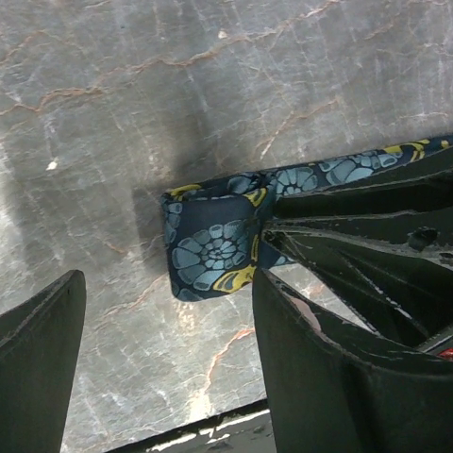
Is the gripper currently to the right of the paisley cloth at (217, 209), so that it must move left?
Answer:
No.
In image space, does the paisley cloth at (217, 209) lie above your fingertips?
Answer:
Yes.
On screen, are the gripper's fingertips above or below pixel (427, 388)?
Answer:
Above.
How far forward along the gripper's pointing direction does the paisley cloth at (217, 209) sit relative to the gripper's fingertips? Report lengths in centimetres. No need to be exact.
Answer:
3 centimetres.
